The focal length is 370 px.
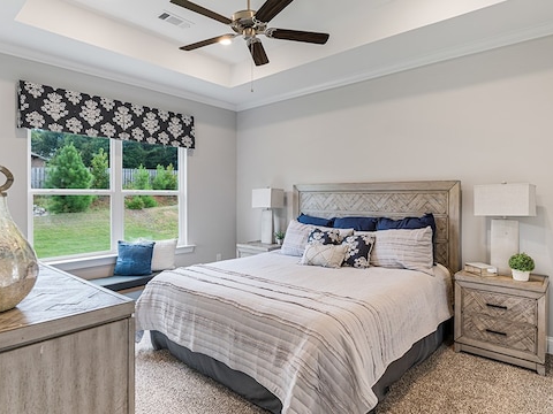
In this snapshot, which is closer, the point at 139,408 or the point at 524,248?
the point at 139,408

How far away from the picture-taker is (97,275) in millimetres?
4099

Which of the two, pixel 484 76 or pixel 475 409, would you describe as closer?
pixel 475 409

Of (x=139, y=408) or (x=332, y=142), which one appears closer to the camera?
(x=139, y=408)

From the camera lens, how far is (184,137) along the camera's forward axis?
15.8 ft

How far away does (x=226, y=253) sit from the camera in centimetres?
546

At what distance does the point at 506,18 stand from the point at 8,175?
3.41m

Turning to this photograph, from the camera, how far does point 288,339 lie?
202 cm

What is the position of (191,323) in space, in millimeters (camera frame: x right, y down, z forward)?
(-582, 808, 2555)

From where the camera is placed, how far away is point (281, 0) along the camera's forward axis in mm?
2313

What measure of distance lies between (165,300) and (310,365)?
4.56 feet

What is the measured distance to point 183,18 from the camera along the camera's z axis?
349 centimetres

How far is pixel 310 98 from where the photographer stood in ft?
15.2

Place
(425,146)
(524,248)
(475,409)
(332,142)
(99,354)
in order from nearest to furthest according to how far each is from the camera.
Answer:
(99,354) < (475,409) < (524,248) < (425,146) < (332,142)

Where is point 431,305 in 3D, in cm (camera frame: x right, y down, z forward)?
(122, 77, 284)

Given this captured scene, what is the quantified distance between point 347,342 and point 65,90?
367 cm

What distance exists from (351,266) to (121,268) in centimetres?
255

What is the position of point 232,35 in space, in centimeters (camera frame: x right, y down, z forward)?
(-34, -132, 281)

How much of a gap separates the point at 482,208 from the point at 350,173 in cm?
159

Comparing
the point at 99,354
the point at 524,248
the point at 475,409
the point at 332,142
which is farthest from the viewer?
the point at 332,142

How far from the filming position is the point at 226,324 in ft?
7.64

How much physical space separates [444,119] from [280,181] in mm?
2218

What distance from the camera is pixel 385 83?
154 inches
